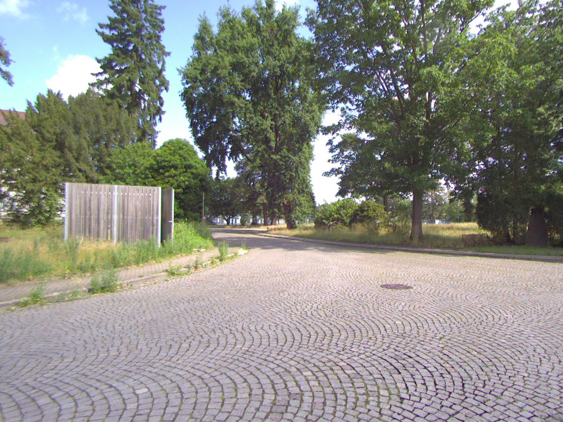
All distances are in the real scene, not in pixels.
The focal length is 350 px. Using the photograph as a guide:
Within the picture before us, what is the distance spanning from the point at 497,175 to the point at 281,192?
73.8 feet

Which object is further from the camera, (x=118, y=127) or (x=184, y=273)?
(x=118, y=127)

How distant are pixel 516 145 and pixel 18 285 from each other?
2509 cm

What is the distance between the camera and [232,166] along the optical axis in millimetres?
68730

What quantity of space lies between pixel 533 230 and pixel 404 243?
840cm

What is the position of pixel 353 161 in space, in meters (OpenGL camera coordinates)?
(4.50, 2.99, -21.85)

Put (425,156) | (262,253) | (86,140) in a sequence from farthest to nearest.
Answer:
(86,140) > (425,156) > (262,253)

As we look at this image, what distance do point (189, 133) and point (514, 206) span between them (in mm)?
34940

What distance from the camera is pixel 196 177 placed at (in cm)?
2524

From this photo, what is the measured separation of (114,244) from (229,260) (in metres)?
4.02

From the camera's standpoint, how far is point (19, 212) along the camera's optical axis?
28.4 meters

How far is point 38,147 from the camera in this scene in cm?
2807

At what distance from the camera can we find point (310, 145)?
139 feet

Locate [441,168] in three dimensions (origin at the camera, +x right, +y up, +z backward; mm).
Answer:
(9294, 2380, -19953)

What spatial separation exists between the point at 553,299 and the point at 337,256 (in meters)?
8.42

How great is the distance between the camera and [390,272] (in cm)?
1036

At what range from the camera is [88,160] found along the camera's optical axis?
28.7 meters

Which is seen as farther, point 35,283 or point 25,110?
point 25,110

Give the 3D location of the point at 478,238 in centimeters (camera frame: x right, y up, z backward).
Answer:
(1187, -157, -2059)

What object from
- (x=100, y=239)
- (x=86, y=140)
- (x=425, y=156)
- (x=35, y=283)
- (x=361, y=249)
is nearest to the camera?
(x=35, y=283)

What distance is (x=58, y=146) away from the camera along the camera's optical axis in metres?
29.3

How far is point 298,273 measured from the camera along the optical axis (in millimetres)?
10319

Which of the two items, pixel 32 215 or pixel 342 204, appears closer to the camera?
pixel 32 215
